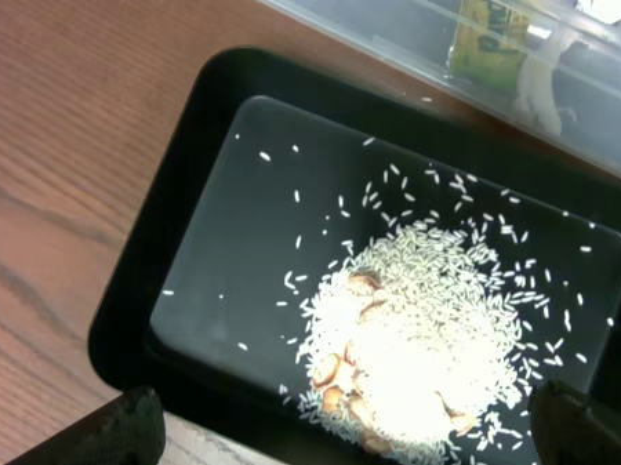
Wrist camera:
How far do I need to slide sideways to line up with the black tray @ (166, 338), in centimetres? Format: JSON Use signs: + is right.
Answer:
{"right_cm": -10.3}
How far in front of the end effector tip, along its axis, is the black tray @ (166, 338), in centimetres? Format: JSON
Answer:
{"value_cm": 14.0}
